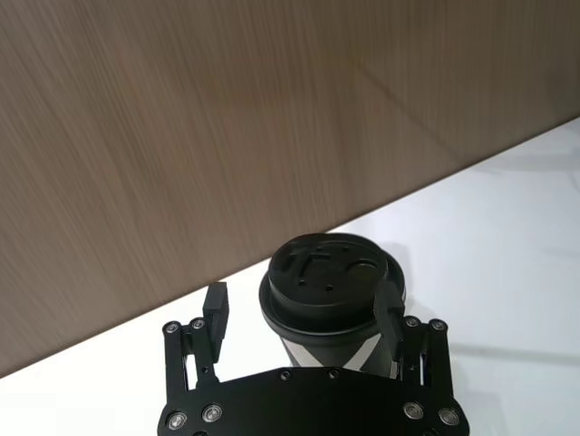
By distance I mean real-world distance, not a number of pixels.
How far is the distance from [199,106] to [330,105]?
5.64 inches

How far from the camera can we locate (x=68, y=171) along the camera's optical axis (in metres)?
0.306

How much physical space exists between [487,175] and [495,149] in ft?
0.276

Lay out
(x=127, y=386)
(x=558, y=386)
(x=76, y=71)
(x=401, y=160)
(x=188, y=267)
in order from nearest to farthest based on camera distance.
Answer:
(x=558, y=386)
(x=76, y=71)
(x=127, y=386)
(x=188, y=267)
(x=401, y=160)

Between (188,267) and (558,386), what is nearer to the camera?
(558,386)

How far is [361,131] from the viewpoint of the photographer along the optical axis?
16.65 inches

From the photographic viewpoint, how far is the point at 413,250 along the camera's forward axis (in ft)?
1.198

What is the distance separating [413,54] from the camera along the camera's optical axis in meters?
0.413

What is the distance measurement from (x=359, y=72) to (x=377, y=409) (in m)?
0.361

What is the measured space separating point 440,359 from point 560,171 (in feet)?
1.505

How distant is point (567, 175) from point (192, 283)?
19.07 inches

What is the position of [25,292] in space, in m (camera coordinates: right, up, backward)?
(-0.246, -0.069, -0.328)

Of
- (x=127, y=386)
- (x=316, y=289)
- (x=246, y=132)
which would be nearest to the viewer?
(x=316, y=289)

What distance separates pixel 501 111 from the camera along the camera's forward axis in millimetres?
516

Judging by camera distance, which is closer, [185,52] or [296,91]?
[185,52]

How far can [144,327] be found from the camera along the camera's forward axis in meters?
0.370

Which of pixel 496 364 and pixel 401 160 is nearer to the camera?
pixel 496 364

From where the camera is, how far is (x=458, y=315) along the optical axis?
27.7 cm

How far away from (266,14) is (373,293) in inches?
10.81

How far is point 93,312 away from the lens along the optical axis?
1.193ft

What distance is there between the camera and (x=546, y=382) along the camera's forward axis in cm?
22.3

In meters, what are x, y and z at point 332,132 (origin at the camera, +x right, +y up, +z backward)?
(0.049, 0.096, -0.407)

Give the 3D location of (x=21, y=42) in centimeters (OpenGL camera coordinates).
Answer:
(-19.7, 12.9, -26.0)
